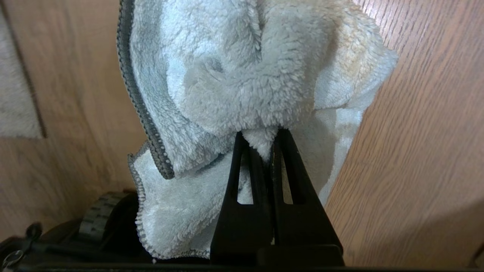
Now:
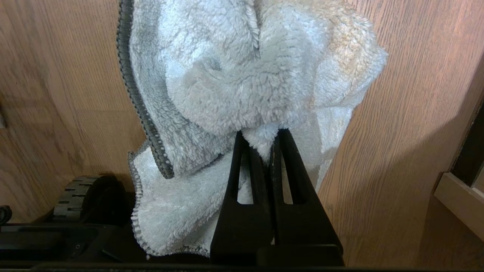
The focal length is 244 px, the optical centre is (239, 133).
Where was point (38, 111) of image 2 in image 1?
[73, 127]
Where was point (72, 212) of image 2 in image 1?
[96, 232]
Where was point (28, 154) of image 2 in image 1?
[62, 163]
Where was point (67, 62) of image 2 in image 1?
[101, 86]
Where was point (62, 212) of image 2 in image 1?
[87, 231]
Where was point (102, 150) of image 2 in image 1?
[128, 169]
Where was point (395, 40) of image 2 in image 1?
[452, 93]
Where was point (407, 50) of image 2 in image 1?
[465, 104]
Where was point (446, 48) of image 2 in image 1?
out of view
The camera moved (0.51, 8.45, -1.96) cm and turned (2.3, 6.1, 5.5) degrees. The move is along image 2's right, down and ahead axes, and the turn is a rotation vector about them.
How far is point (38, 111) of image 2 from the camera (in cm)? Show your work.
Same point in image 1: (73, 127)
Lens distortion: small
Without the rotation = (73, 127) rotated by (-2.3, -6.1, -5.5) degrees = (32, 155)
Parallax in y = 155 − 111 = 44 px
Pixels from centre = 155 − 133 = 22 px
Depth = (focal length × move down − pixels from centre × move ahead) / parallax = (244 × 8.45 − 22 × (-1.96)) / 44 = (2061.8 − (-43.12)) / 44 = 2104.92 / 44 = 47.8 cm
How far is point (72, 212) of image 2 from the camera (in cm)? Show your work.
Same point in image 1: (96, 232)
Lens distortion: small
Without the rotation = (96, 232) rotated by (-2.3, -6.1, -5.5) degrees = (67, 267)
Parallax in y = 267 − 212 = 55 px
Pixels from centre = 267 − 133 = 134 px
Depth = (focal length × move down − pixels from centre × move ahead) / parallax = (244 × 8.45 − 134 × (-1.96)) / 55 = (2061.8 − (-262.64)) / 55 = 2324.44 / 55 = 42.3 cm
